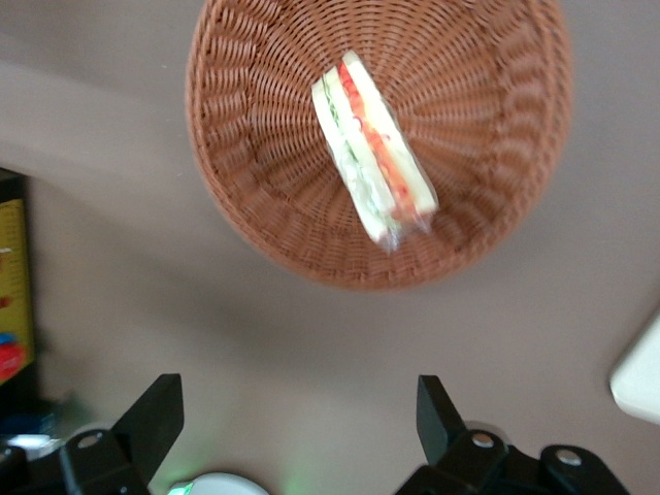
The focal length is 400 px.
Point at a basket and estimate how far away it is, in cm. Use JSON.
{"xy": [268, 207], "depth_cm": 37.6}
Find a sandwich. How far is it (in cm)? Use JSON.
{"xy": [374, 155], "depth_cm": 27.2}
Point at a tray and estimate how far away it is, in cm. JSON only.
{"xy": [641, 376], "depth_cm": 40.8}
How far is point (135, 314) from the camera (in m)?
0.475
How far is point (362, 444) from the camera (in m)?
0.503
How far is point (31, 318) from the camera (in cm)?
49.3
